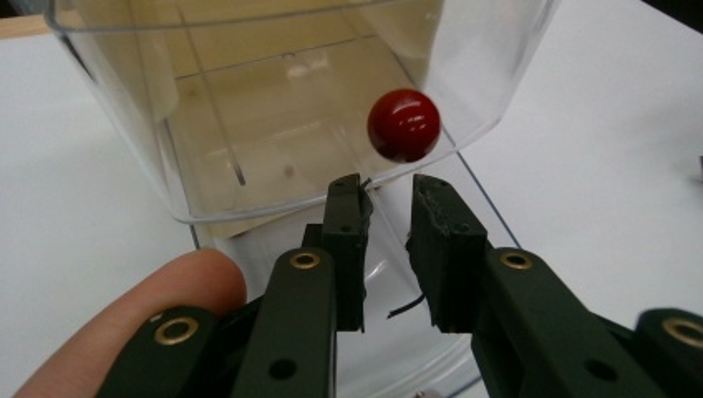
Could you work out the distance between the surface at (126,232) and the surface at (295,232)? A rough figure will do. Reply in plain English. Looks like 104 millimeters.
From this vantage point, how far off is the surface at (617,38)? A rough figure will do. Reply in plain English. Roughly 395 millimeters from the viewpoint.
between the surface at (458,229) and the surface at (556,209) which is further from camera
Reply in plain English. Looks like the surface at (556,209).
